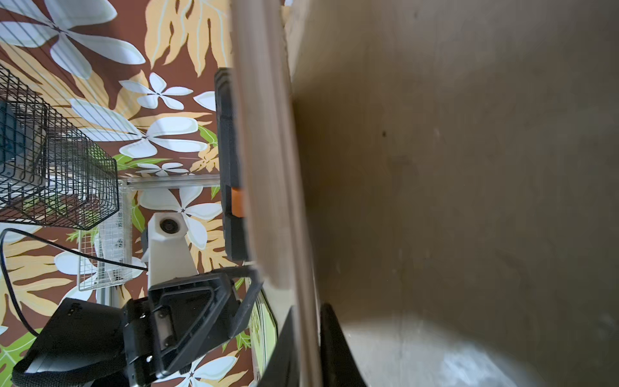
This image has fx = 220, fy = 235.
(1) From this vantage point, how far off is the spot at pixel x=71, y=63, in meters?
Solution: 0.282 m or so.
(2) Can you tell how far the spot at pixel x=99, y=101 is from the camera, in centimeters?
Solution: I'd say 35.8 cm.
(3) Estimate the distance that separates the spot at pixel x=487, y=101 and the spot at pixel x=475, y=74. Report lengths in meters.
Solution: It's about 0.010 m.
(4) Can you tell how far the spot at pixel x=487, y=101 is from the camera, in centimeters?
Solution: Close to 6.6 cm.
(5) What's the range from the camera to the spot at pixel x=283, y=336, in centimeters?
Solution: Approximately 7.4 cm.
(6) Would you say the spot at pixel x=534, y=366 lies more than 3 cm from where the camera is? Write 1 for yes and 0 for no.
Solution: 1
